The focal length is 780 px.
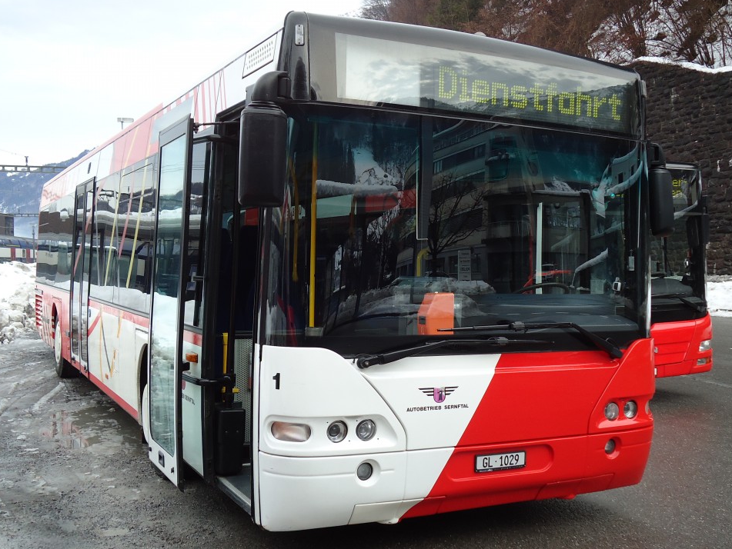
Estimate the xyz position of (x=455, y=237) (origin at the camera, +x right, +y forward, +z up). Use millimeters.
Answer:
(473, 4109, 197)

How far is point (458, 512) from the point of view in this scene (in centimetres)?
501

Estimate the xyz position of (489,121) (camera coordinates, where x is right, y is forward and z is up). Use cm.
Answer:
(69, 430, 85)

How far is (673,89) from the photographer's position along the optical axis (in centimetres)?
2980

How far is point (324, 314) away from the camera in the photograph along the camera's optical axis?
386 centimetres

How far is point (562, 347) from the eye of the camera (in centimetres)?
425

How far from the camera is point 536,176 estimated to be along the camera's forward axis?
4402mm

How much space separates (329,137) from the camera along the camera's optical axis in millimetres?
3917

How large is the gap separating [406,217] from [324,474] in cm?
135

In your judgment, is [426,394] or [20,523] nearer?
[426,394]

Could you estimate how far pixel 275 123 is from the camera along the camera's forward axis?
3654mm

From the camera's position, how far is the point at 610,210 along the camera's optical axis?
4.60 m

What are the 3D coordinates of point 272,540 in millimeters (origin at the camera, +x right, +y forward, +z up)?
(-539, 4506, -1534)

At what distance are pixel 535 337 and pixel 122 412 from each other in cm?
568

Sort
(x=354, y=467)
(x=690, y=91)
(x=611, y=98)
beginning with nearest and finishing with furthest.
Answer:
(x=354, y=467), (x=611, y=98), (x=690, y=91)

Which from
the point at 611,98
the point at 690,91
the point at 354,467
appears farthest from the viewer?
the point at 690,91

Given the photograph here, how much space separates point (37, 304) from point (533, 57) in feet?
36.1

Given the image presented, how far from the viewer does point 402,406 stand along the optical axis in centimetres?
391

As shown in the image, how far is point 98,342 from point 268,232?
479 centimetres

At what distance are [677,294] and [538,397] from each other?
5602mm

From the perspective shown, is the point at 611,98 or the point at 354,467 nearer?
the point at 354,467

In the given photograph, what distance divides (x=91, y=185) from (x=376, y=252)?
599 cm

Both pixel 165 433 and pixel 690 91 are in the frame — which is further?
pixel 690 91
